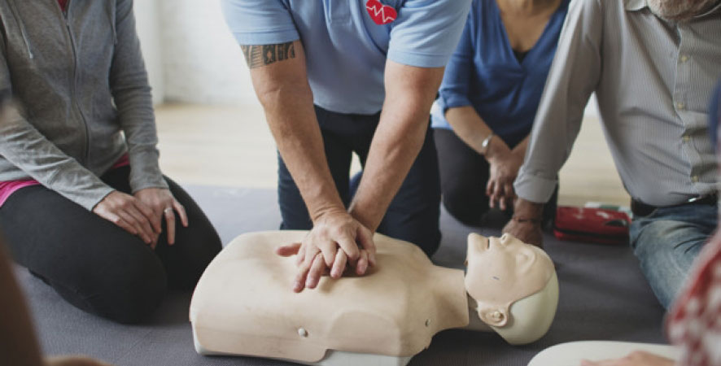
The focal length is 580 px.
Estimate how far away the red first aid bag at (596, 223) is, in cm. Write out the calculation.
Endpoints: (554, 221), (629, 228)
True size: about 26.0 cm
Size in the image = sqrt((629 - 554)^2 + (228 - 221)^2) = 75 px
Distance from the camera = focal length * true size / size in the image = 580 * 26.0 / 75 = 201.1 cm
